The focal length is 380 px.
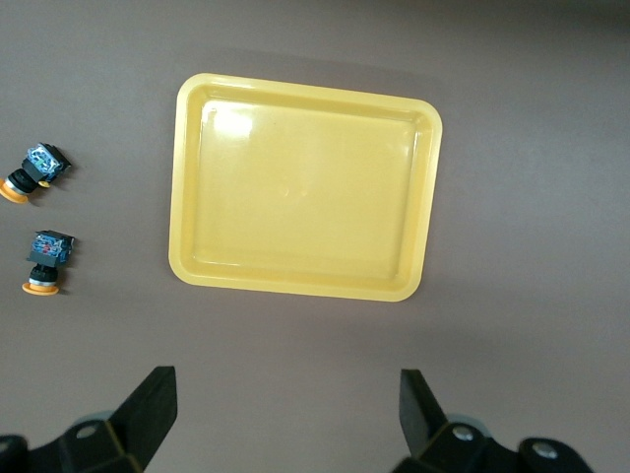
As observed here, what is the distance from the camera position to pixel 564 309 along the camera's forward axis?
562mm

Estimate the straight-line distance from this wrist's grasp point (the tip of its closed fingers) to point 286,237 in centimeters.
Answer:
36.4

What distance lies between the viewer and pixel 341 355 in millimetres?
552

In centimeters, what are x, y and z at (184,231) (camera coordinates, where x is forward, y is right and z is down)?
(49.3, -17.2, -0.9)

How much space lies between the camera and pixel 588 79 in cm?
51.4

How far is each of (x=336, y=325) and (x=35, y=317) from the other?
1.365 feet

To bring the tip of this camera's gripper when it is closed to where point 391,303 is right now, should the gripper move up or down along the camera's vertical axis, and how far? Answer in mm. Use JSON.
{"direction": "down", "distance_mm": 33}

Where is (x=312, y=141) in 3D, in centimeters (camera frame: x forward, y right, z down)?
(50.4, -0.7, -12.8)

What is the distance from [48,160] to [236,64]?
0.261m

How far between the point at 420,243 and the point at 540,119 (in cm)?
24.0

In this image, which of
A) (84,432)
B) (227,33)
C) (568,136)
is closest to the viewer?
(84,432)

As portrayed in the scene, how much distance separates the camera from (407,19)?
48.9cm

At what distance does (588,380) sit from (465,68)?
50.3cm

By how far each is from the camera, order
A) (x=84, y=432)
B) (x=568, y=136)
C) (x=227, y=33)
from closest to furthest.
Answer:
1. (x=84, y=432)
2. (x=227, y=33)
3. (x=568, y=136)

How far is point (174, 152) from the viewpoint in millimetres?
468

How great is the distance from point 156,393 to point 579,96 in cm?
61.8

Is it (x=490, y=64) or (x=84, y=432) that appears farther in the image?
(x=490, y=64)

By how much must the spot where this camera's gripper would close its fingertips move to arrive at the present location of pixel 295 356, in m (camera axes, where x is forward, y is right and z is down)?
(0.384, -0.020, 0.110)

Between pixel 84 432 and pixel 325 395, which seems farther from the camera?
pixel 325 395

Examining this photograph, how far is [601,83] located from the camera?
1.692 ft

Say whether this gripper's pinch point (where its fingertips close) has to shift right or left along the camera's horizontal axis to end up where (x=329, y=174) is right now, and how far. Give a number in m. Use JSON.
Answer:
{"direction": "right", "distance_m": 0.027}

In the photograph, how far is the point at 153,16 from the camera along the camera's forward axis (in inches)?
18.57

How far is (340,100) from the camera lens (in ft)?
1.563

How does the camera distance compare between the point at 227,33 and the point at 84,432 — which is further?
the point at 227,33

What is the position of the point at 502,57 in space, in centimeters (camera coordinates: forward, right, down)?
(50.3, 24.7, -24.0)

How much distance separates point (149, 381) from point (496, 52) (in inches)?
22.01

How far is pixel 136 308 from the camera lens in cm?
52.6
